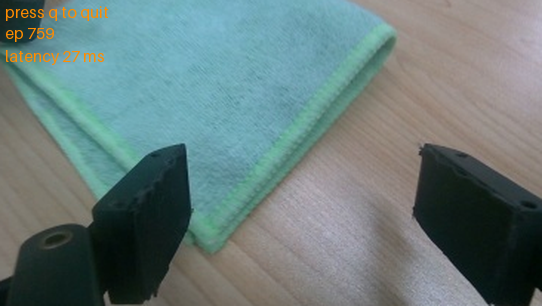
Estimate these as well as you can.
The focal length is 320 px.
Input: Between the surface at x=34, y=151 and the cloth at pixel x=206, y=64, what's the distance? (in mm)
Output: approx. 84 mm
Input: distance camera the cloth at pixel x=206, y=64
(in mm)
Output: approx. 132 mm
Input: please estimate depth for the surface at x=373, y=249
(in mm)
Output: approx. 115 mm
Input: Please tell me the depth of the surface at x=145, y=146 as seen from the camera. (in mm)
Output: approx. 103 mm
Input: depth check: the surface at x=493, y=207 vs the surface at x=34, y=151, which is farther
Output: the surface at x=34, y=151
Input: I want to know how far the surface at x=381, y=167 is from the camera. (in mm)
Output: approx. 128 mm
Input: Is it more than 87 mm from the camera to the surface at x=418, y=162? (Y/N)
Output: Y
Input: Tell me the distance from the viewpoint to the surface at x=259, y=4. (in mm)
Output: approx. 138 mm
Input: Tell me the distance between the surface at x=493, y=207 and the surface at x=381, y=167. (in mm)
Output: approx. 62 mm
